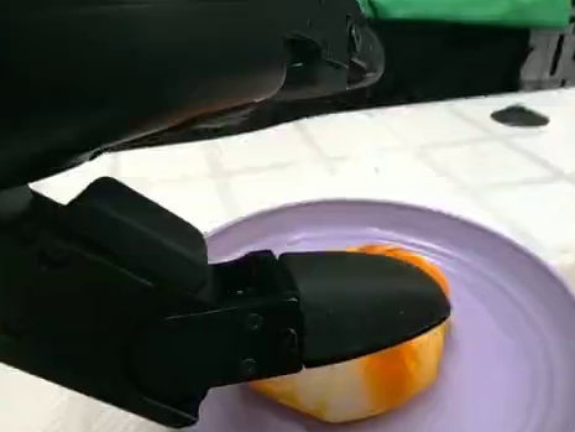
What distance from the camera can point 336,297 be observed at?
0.12m

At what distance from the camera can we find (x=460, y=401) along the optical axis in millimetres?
205

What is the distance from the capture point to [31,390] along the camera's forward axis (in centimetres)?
22.1

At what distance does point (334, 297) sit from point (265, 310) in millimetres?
19

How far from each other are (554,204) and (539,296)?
5.88 inches

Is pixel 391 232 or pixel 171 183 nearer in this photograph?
pixel 391 232

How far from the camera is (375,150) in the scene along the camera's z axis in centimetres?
45.9

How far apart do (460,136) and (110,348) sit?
0.45 meters

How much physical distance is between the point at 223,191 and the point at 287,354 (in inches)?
11.11

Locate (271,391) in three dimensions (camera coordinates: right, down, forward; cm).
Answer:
(-0.7, 7.2, 20.0)

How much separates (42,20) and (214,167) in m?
0.37

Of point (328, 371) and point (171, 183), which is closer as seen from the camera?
point (328, 371)

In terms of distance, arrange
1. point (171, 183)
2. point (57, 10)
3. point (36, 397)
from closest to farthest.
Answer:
1. point (57, 10)
2. point (36, 397)
3. point (171, 183)

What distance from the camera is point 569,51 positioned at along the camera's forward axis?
0.85 m

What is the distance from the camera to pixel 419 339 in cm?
19.8

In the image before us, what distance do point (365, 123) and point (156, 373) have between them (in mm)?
448

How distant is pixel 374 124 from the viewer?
522 millimetres

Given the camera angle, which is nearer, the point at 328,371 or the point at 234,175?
the point at 328,371

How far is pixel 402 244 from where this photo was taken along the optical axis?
292 mm

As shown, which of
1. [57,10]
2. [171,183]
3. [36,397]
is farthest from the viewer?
[171,183]

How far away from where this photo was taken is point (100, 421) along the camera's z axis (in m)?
0.21

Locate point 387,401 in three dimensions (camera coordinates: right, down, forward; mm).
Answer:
(39, 73, 191)

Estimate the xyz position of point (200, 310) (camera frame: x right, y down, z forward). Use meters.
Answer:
(-0.020, 0.022, 0.114)
